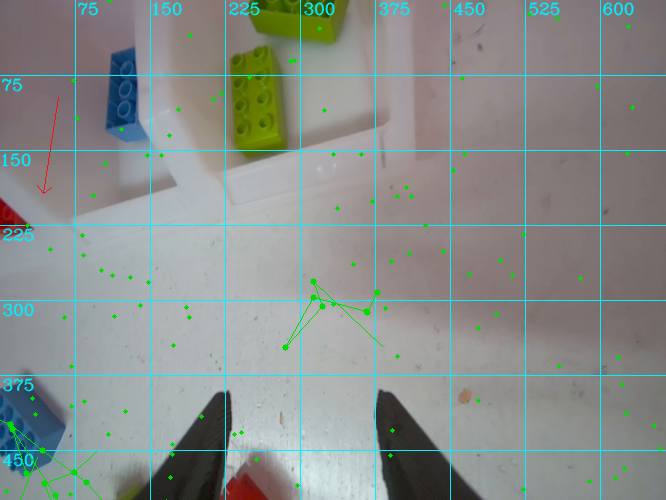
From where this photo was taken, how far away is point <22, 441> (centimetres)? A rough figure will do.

about 19 centimetres

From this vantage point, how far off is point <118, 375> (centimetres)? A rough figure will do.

about 21 centimetres

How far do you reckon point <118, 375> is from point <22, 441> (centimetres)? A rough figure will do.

about 9 centimetres

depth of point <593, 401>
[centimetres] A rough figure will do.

about 16 centimetres

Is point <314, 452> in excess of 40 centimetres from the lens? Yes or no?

no

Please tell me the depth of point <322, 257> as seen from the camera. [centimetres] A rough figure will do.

about 19 centimetres

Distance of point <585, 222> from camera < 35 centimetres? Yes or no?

yes

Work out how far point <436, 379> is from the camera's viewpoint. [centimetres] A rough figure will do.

about 17 centimetres

